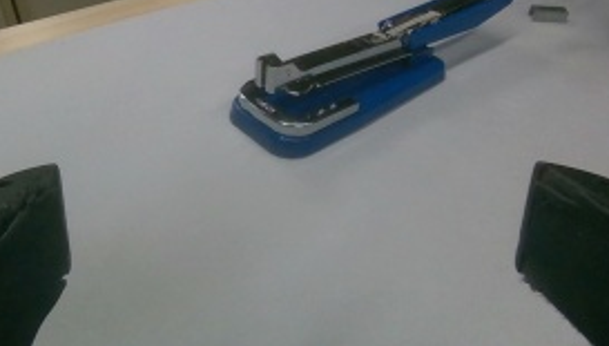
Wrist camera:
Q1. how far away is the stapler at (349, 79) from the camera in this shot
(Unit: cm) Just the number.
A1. 26.4

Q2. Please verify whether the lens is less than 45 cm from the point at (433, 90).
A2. Yes.

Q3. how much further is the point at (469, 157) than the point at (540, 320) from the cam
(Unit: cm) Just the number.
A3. 6.9

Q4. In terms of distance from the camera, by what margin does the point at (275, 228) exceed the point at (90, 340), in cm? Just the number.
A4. 4.6

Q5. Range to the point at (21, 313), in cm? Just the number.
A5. 7.1

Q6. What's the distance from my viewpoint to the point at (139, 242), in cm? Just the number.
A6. 19.4

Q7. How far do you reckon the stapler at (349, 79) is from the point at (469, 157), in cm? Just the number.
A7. 7.2

